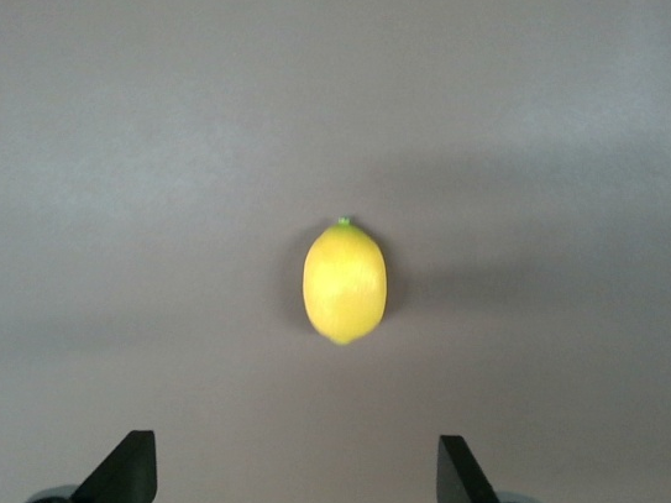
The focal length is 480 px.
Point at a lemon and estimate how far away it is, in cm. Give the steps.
Position in the image: (344, 283)
Edges: (344, 218), (344, 344)
Span in pixels = 344 - 218 = 126 px
True span ≈ 9.5 cm
Distance from the camera = focal length * true span / span in pixels = 480 * 9.5 / 126 = 36.2 cm
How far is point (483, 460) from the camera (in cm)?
42.7
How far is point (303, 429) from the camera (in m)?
0.421
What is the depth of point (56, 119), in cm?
36.8
